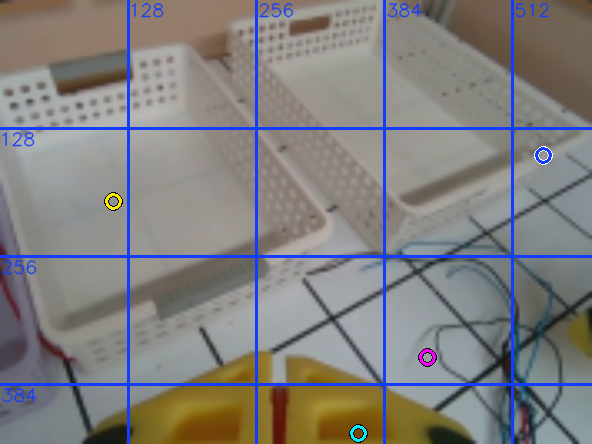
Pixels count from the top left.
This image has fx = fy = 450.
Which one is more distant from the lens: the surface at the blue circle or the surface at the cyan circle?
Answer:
surface at the blue circle
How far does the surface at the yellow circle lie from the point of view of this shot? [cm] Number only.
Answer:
42.6
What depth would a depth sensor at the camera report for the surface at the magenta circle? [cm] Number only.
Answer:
37.3
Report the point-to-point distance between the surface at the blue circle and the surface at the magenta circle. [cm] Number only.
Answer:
22.3
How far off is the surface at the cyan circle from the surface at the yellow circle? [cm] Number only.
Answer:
40.2
